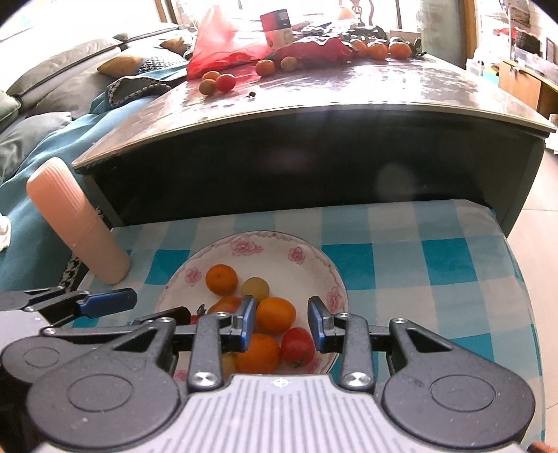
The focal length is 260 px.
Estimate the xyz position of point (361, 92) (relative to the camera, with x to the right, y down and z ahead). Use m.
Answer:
(0.081, -0.149, 0.217)

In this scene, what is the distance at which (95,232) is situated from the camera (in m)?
0.26

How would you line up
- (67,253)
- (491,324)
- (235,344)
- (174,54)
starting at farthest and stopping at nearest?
(174,54) > (67,253) > (491,324) > (235,344)

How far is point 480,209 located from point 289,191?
0.25m

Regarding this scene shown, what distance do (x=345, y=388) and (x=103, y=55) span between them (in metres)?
1.75

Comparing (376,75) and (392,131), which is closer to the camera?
(392,131)

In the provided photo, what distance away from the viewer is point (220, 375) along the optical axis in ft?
0.20

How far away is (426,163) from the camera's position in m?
0.24

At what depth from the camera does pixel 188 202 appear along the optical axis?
1.100 ft

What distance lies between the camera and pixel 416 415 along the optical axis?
0.04 m

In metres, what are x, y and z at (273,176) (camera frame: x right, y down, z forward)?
(-0.007, -0.074, 0.285)

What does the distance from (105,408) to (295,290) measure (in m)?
0.21

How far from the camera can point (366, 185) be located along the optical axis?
0.28 metres

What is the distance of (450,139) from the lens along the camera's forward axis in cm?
21.0

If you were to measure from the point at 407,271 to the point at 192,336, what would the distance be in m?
0.22

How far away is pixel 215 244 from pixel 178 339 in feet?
0.65

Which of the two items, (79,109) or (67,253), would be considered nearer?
(67,253)

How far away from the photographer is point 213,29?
0.48 metres

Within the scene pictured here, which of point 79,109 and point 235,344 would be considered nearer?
point 235,344

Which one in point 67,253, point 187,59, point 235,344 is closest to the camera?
point 235,344

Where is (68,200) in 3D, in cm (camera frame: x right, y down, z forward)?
(-23.6, -4.7, 21.5)

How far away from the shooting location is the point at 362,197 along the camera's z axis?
0.29 metres

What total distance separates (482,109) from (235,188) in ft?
0.95
